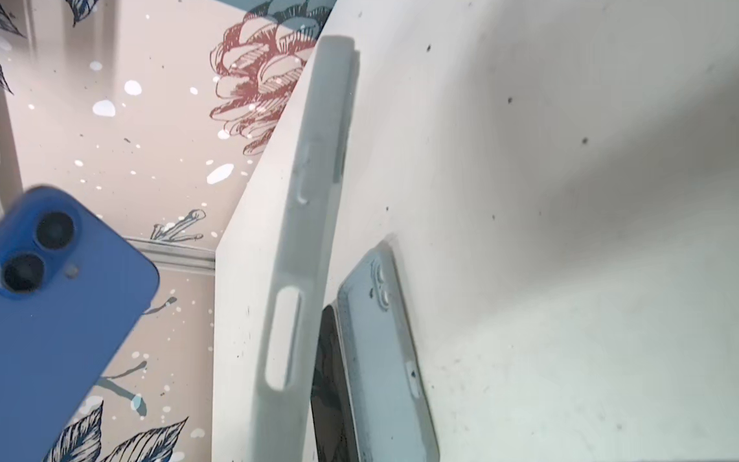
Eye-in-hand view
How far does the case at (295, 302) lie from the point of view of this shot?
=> Roughly 95 mm.
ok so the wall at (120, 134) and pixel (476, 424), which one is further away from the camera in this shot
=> Probably the wall at (120, 134).
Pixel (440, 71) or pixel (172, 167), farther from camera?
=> Probably pixel (172, 167).
